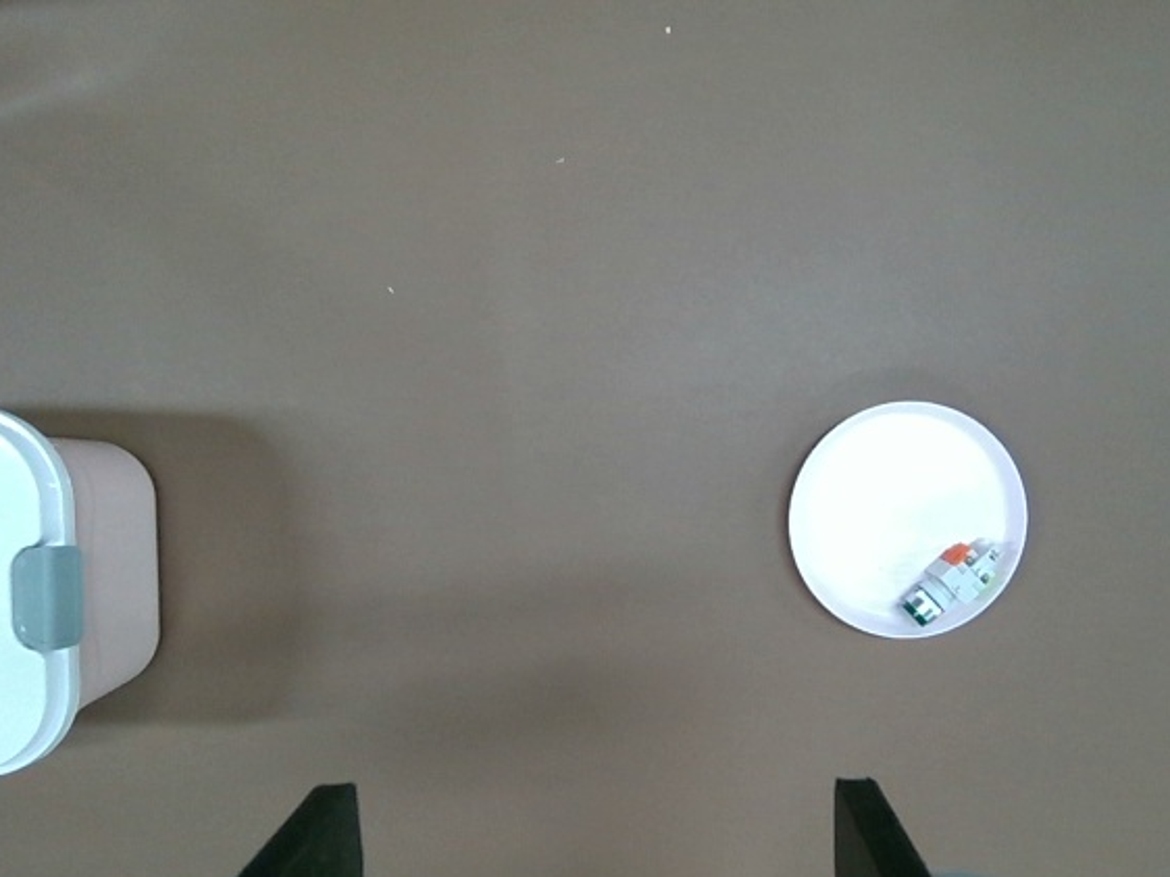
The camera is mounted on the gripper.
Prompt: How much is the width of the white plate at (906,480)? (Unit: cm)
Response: approximately 18.4 cm

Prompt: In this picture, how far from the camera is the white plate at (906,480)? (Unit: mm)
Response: approximately 634 mm

